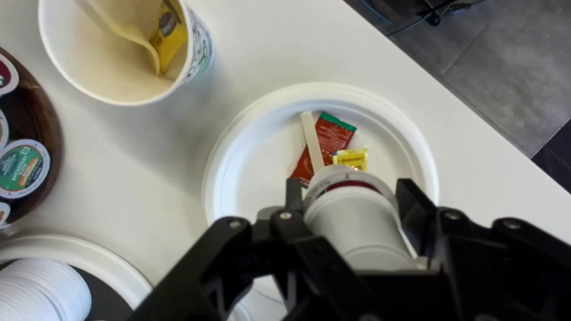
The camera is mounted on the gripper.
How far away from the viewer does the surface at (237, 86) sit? Roughly 30.4 centimeters from the viewpoint.
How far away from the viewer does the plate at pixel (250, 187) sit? Roughly 32.7 centimeters from the viewpoint.
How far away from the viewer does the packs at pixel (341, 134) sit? Roughly 30.5 centimeters from the viewpoint.
